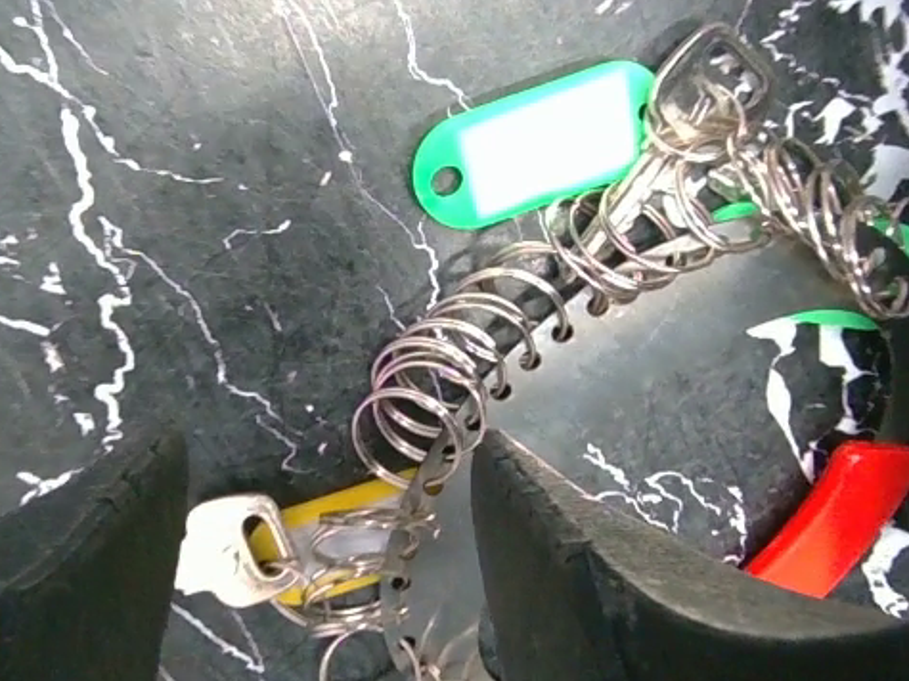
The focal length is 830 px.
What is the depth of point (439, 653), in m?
0.187
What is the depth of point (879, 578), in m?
0.187
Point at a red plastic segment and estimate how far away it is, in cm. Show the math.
Location: (818, 548)
Opposite edges: (809, 495), (872, 543)
Size in the image = sqrt((872 - 809)**2 + (543 - 495)**2) = 79 px
Actual size ~ 1.7 cm
Distance from the camera = focal length * actual size / size in the image = 830 * 1.7 / 79 = 17.9 cm
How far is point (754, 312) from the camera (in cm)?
16.7
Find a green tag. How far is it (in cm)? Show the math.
Location: (542, 146)
Opposite edges: (416, 188), (644, 109)
Size in the image = sqrt((644 - 416)**2 + (188 - 109)**2) = 241 px
Actual size ~ 4.4 cm
Distance from the camera = focal length * actual size / size in the image = 830 * 4.4 / 241 = 15.2 cm
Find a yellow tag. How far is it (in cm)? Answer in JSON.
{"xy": [368, 494], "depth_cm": 17.4}
